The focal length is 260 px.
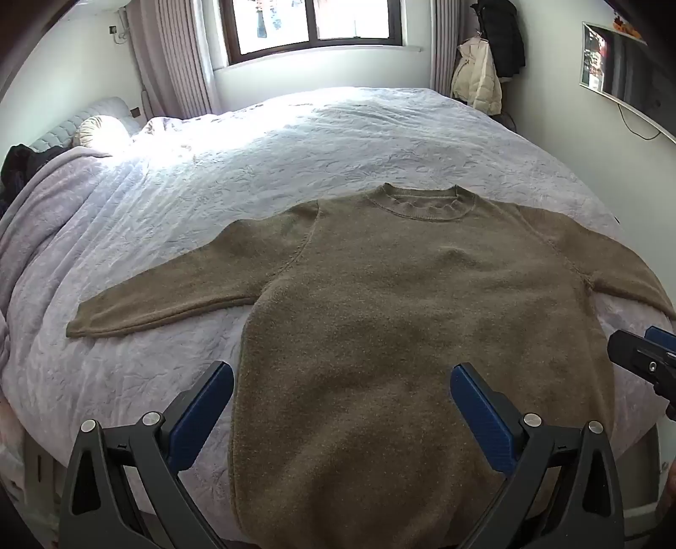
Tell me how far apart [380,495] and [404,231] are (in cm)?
29.6

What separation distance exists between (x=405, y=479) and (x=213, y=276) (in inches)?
12.05

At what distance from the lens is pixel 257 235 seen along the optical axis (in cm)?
34.6

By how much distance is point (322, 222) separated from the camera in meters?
0.357

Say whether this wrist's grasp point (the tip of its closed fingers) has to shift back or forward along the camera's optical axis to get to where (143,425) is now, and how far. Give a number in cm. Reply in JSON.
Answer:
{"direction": "back", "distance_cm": 7.3}

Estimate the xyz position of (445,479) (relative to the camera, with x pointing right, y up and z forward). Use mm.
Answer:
(77, -138, 144)

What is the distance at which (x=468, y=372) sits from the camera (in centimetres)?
9.6

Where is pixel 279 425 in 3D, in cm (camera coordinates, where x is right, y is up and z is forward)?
(-4.7, -10.6, 18.2)

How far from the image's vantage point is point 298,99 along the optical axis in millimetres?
1080

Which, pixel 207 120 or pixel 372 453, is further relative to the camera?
pixel 207 120

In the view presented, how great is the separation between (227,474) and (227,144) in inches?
35.01

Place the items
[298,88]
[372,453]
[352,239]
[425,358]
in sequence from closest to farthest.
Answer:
[372,453], [425,358], [352,239], [298,88]

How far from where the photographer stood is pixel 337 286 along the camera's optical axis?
26.7 cm

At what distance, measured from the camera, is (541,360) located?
0.608ft

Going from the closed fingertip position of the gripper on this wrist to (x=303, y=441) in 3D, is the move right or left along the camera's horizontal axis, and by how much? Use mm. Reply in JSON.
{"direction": "left", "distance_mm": 28}

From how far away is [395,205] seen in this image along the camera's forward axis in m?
0.372

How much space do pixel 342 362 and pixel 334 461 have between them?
8.1 centimetres

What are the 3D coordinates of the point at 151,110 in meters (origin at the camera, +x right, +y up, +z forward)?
(-1.657, 1.580, 1.437)

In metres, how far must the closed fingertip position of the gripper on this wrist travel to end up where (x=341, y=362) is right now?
0.082

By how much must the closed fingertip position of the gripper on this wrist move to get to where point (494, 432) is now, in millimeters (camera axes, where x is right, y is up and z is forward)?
(51, -12, -64)

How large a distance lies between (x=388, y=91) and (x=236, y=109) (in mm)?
1272

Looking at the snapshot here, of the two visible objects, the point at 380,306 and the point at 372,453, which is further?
the point at 380,306

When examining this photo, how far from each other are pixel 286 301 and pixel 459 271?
19.0 centimetres

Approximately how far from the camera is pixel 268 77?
144.7cm

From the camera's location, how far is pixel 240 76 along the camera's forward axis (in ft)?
4.631

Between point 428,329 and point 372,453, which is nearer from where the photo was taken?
point 372,453

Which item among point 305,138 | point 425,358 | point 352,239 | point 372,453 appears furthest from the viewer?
point 305,138
